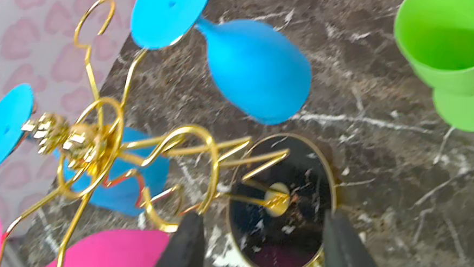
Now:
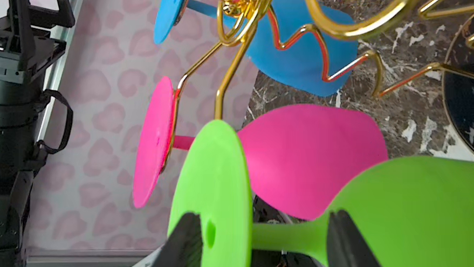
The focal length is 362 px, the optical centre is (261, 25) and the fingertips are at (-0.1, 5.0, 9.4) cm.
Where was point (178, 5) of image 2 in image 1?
[16, 142]
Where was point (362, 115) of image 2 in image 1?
[163, 236]
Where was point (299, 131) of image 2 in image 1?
[112, 255]
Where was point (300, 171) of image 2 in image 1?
out of view
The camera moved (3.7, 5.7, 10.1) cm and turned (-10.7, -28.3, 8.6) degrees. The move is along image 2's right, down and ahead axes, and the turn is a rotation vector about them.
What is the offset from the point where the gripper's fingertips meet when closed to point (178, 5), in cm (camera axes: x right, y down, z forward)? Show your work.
In image 1: (16, 142)
Lens distortion: small, but non-square pixels can throw off triangulation
Estimated depth ≈ 26.6 cm
Right of the camera ≈ -6.1 cm
Down from the camera ≈ -1.3 cm
From the fingertips = (right, down, depth) − fingertips = (-6.1, -1.3, 26.6) − (-0.1, 5.0, 9.4) = (-6.0, -6.3, 17.2) cm
If I closed now, would that point be between the fingertips? no
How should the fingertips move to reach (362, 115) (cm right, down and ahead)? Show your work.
In image 1: (163, 236)
Lens distortion: small, but non-square pixels can throw off triangulation
Estimated depth ≈ 29.5 cm
Right of the camera ≈ 8.2 cm
Down from the camera ≈ 6.9 cm
From the fingertips = (right, down, depth) − fingertips = (8.2, 6.9, 29.5) − (-0.1, 5.0, 9.4) = (8.3, 1.9, 20.1) cm
If I closed now, would that point be between the fingertips? no
